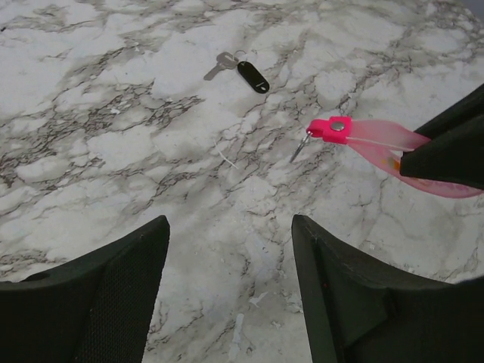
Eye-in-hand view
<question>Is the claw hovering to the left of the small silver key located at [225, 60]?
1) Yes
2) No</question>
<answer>2</answer>
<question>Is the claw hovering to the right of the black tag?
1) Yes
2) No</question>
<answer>2</answer>
